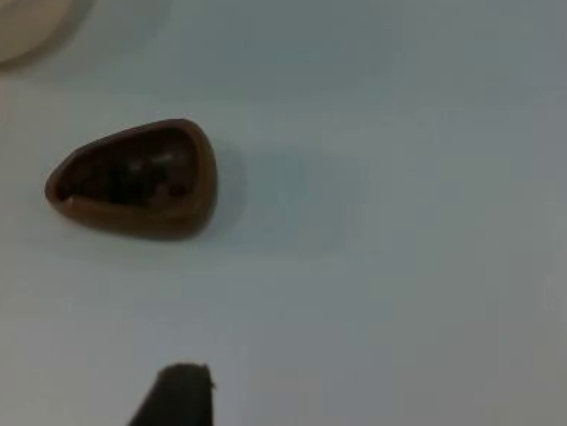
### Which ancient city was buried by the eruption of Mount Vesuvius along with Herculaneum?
Pompeii was buried along with Herculaneum in AD 79.

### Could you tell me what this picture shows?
A glossy, hollow brown object with a tapered end lies on a plain pale surface, with part of a pale rounded object in the top left corner and a dark shape at the bottom edge.

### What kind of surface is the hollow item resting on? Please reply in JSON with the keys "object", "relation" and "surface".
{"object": "hollow brown item", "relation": "on", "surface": "plain pale surface"}

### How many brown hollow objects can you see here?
There is one brown hollow object.

### Which of the two, the spot at pixel (x=87, y=363) or the spot at pixel (x=138, y=62), is further from the camera? Use a full sentence.
Measured from the camera, the farther of the spot at pixel (x=87, y=363) and the spot at pixel (x=138, y=62) is the spot at pixel (x=138, y=62).

### the depth at the spot at (x=134, y=179)? (Unit: centimetres) A rough figure will do. Use a full sentence.
From the lens, the spot at (x=134, y=179) is about 49 cm away.

### Tell me how far into the scene the spot at pixel (x=275, y=190) sits, measured from the camera. (Unit: centimetres) A rough figure will do. Use a full sentence.
In this image, the depth of the spot at pixel (x=275, y=190) is roughly 50 cm.

